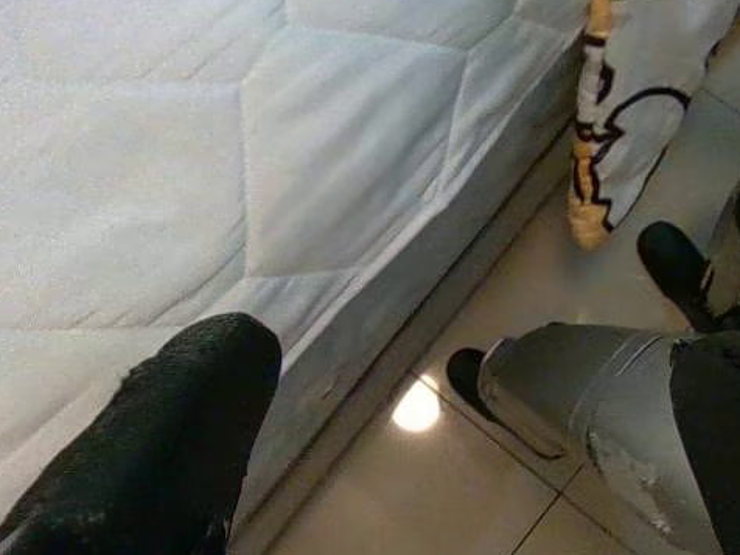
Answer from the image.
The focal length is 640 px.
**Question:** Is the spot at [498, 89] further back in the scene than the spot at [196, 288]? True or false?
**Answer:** True

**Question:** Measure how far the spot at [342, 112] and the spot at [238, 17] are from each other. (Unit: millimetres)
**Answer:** 59

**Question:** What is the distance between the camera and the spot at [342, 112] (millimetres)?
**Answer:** 294

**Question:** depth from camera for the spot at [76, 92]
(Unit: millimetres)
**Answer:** 285

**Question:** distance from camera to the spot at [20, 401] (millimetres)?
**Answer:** 285

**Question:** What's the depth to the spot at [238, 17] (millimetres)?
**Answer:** 284

